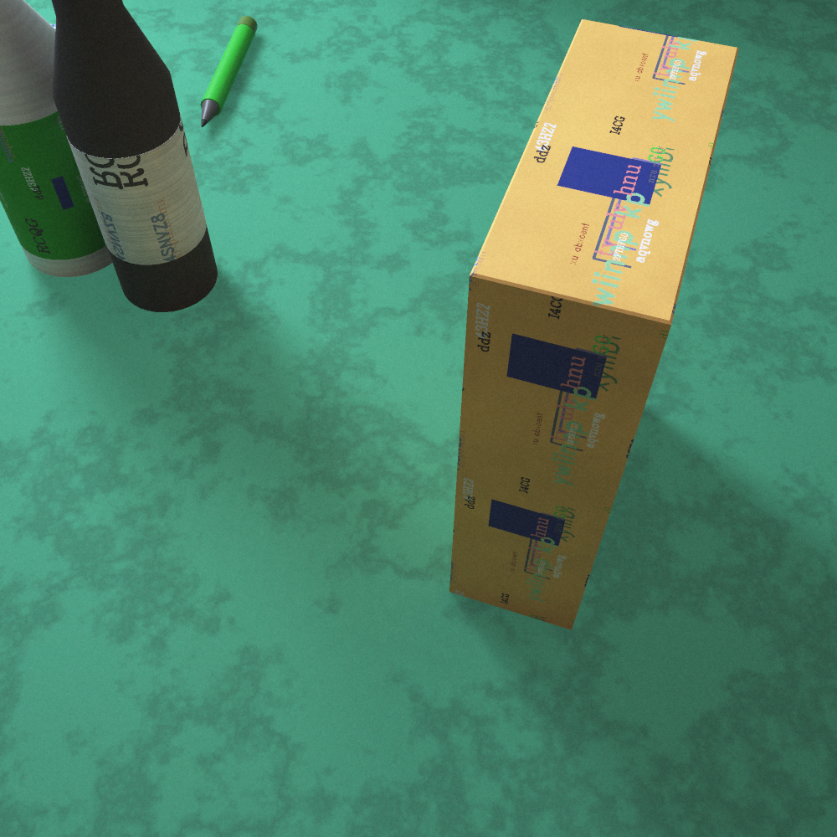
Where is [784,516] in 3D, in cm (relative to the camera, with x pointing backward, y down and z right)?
(-48.2, 5.1, 19.1)

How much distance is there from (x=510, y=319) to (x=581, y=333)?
22 mm

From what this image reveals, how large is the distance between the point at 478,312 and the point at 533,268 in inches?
0.90

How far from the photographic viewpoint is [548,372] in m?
0.304

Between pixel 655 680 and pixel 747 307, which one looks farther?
pixel 747 307

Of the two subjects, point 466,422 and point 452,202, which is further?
point 452,202

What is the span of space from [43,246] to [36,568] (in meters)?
0.210

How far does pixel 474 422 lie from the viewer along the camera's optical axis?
13.36 inches

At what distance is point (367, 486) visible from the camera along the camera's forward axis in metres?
0.493

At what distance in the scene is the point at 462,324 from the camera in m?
0.562

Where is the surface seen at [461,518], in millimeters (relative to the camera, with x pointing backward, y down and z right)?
(-396, 43, 18)

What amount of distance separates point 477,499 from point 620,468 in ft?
0.230

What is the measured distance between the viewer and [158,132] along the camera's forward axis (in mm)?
476

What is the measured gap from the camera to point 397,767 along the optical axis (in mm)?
407

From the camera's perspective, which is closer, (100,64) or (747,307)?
(100,64)

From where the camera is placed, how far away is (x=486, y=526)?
39.4 centimetres

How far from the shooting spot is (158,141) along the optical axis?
0.479 m
